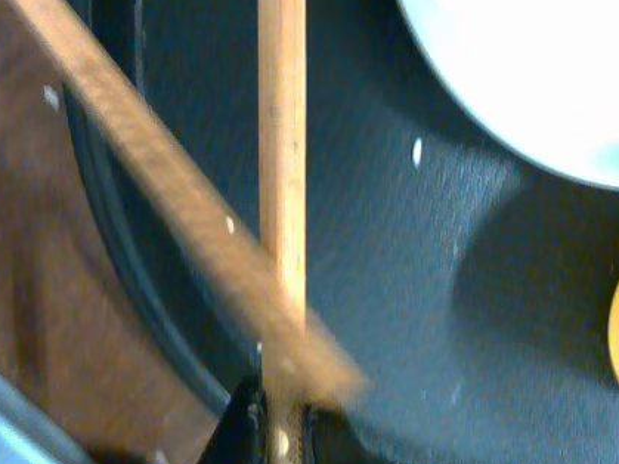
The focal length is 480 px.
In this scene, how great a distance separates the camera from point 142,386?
179mm

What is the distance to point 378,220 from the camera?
6.62 inches

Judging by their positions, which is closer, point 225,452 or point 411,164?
point 225,452

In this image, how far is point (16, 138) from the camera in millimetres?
155

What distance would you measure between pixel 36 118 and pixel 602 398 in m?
0.23

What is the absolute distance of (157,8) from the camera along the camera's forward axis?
0.15 m

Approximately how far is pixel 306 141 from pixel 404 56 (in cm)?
4.1

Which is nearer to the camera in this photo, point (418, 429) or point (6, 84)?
point (6, 84)

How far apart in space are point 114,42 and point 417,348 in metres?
0.15

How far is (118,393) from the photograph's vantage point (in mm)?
178

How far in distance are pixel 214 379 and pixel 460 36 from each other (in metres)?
0.14

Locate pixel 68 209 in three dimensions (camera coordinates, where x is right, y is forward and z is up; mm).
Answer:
(-83, 162, 8)

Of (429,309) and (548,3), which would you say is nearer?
(548,3)

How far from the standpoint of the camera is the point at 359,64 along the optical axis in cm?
15.5

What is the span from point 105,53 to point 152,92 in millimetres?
18

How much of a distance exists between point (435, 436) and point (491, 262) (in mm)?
73

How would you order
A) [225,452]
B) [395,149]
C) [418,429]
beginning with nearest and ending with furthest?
[225,452], [395,149], [418,429]

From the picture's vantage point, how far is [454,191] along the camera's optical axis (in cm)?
16.8

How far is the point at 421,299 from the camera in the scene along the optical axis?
17.6cm

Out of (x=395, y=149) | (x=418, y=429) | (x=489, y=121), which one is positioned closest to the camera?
(x=489, y=121)

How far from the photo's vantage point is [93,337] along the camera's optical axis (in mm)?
173

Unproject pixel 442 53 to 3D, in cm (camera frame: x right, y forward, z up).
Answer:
(3.8, 13.9, 5.1)

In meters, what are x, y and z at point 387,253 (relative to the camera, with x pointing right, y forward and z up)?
(0.027, 0.171, -0.008)
